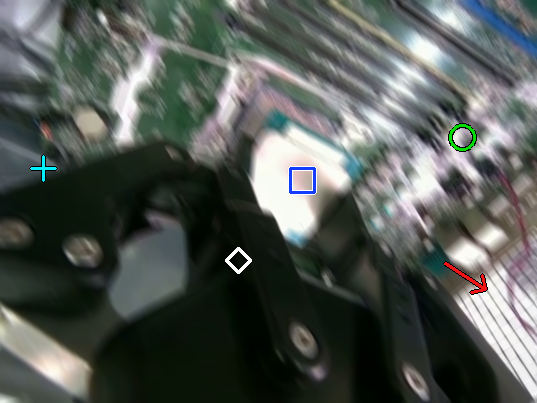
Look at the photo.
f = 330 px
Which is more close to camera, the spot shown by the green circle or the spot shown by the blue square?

the spot shown by the blue square

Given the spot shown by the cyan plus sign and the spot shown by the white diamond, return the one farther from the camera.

the spot shown by the cyan plus sign

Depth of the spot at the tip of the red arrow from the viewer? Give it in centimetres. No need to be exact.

22 cm

